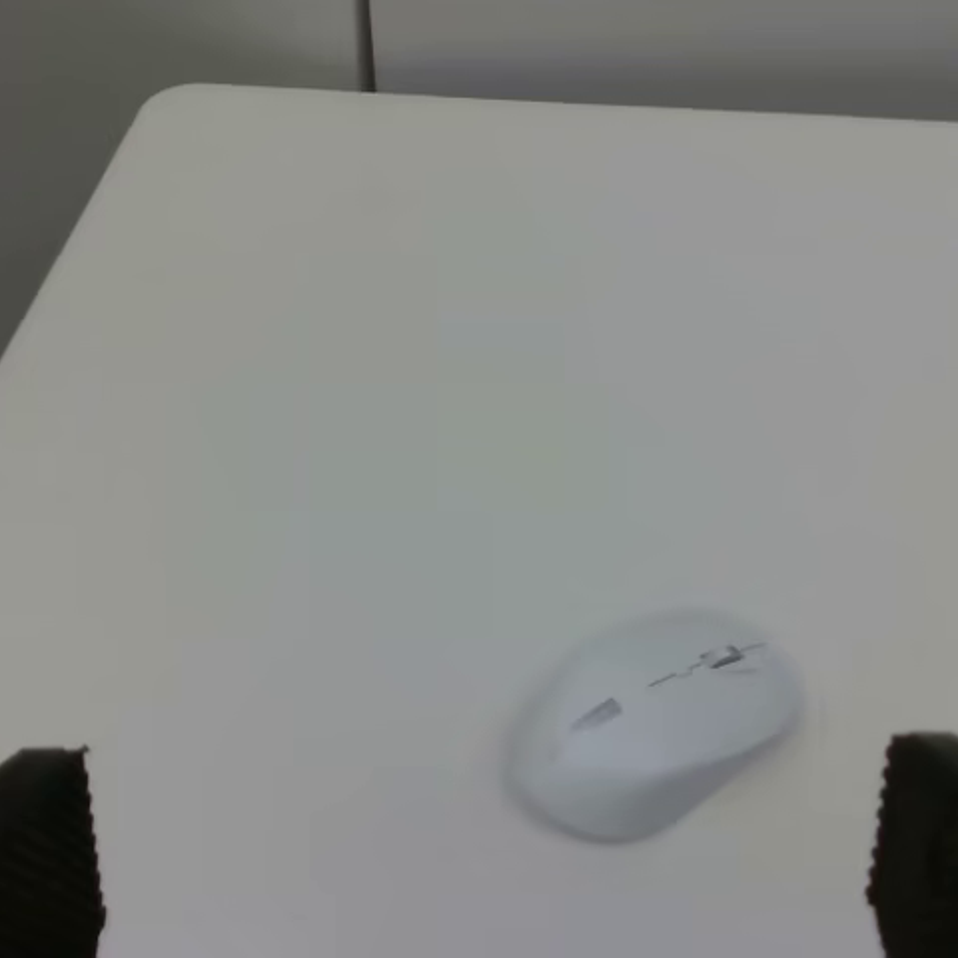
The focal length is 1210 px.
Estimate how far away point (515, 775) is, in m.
0.39
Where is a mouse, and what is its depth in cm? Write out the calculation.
Pixel: (657, 725)
Endpoints: (585, 642), (706, 796)
Size in pixels = √((706 - 585)² + (796 - 642)²) = 196 px
Physical size ≈ 6.5 cm
Depth = focal length × physical size / size in pixels = 1210 × 6.5 / 196 = 40.1 cm
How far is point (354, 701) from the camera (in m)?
0.41
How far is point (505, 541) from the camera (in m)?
0.45
